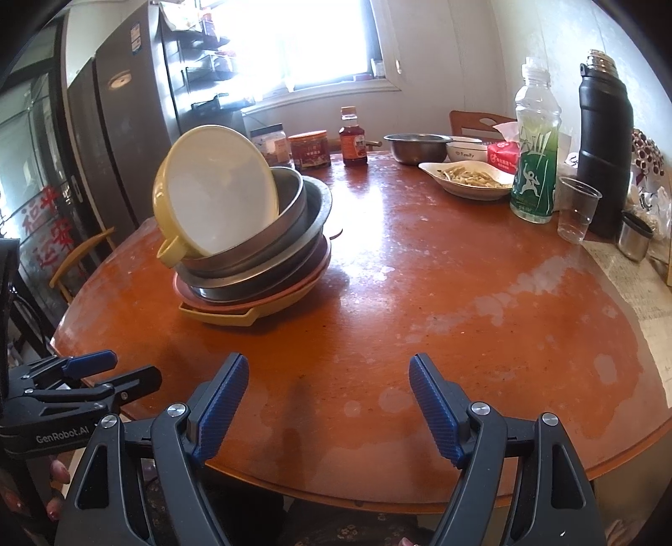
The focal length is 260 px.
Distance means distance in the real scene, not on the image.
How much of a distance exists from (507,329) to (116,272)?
1.796 feet

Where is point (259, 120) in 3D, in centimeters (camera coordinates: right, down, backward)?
(-42.7, -99.1, -126.4)

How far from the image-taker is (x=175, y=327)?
211mm

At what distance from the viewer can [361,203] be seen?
1.201 ft

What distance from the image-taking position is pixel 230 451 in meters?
0.120

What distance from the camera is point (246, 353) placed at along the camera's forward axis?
17.9 centimetres

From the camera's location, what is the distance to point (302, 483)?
0.340 feet

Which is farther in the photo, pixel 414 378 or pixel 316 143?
pixel 316 143

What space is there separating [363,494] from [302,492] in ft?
0.100

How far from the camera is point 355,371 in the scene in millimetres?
155

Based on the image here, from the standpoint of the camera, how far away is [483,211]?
0.306 metres

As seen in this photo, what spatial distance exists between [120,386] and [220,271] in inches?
4.07

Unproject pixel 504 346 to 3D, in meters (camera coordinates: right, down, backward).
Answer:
(0.118, 0.041, -0.145)

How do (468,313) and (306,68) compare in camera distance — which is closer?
(468,313)

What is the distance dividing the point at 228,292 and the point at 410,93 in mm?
1445

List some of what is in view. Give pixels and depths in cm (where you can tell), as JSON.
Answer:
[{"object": "black flask", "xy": [605, 147]}, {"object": "fridge", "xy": [117, 125]}, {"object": "steel bowls", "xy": [303, 210], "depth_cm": 17.8}, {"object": "tray", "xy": [222, 318], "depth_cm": 17.5}, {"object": "plastic cup", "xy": [578, 214]}, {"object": "yellow bowl", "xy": [219, 188], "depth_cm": 17.6}]

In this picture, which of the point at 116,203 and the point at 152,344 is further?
the point at 116,203

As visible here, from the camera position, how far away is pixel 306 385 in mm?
152
